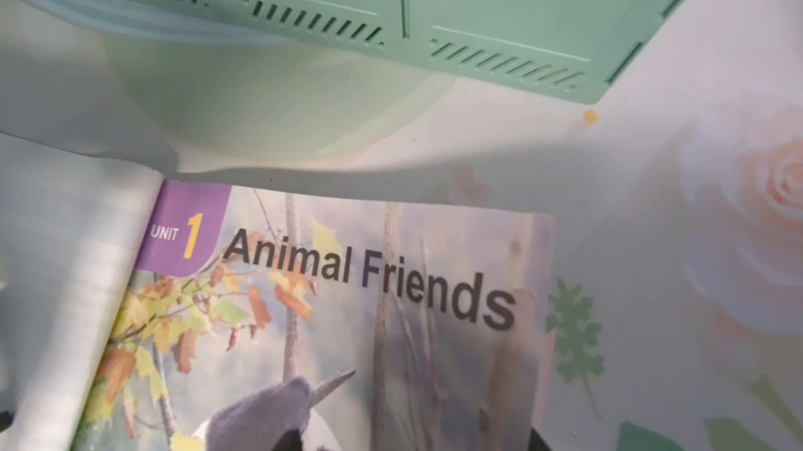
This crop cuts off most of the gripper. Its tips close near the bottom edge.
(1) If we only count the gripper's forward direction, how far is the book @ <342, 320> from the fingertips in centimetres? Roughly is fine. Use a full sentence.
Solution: Moving straight along its axis, the tool tip reaches the level of the book @ <342, 320> after 5 cm.
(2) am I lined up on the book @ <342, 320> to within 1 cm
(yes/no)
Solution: no
